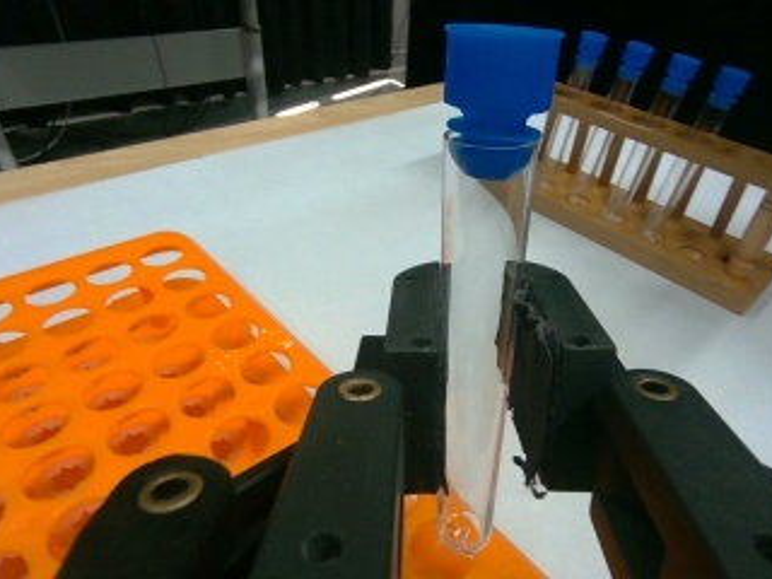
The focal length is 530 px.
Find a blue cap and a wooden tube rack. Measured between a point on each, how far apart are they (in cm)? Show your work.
Blue cap: at (734, 78), depth: about 29.2 cm
Wooden tube rack: at (722, 266), depth: about 33.9 cm
Offset in the image plane: about 10.5 cm
Depth offset = 33.9 - 29.2 = 4.7 cm
Straight-line distance = sqrt(offset in the image plane^2 + depth offset^2) = sqrt(10.5^2 + 4.7^2) = 11.5 cm
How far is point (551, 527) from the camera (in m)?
0.20
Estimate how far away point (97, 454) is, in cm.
15.6
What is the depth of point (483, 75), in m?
0.06
